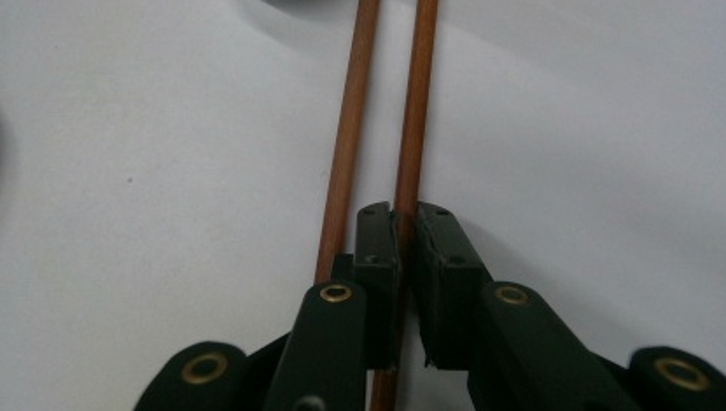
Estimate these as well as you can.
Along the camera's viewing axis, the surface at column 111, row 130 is 5.1 inches out.
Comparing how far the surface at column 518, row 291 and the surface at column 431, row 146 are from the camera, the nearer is the surface at column 518, row 291.
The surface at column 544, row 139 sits 4.9 inches from the camera.
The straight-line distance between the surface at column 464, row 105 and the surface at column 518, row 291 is 3.1 inches.
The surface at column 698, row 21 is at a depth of 5.4 inches.
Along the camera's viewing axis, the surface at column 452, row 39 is 5.5 inches out.
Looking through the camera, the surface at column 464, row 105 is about 5.1 inches away.
